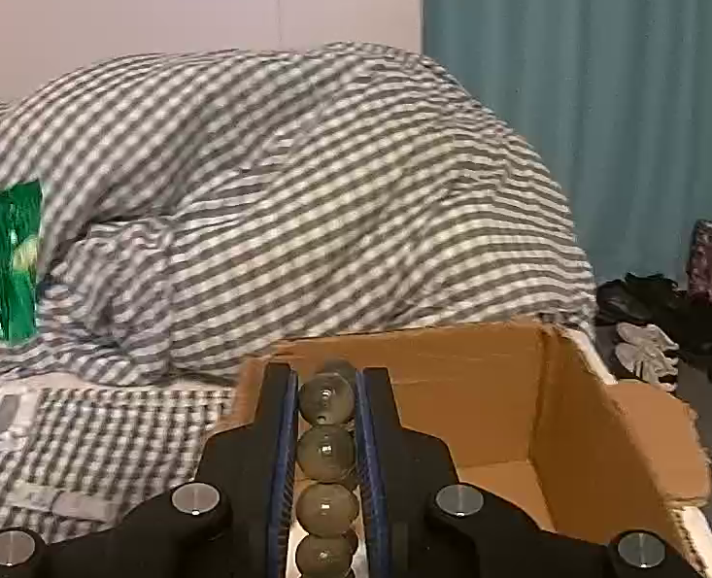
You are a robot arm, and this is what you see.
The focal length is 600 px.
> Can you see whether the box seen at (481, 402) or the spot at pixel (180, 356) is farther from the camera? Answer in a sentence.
When the box seen at (481, 402) and the spot at pixel (180, 356) are compared by camera distance, the farther is the spot at pixel (180, 356).
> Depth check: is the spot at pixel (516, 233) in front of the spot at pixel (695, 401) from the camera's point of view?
yep
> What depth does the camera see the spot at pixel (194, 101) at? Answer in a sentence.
In this image, the depth of the spot at pixel (194, 101) is roughly 23.1 inches.
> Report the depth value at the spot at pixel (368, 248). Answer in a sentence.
The distance from the camera to the spot at pixel (368, 248) comes out to 23.8 inches.
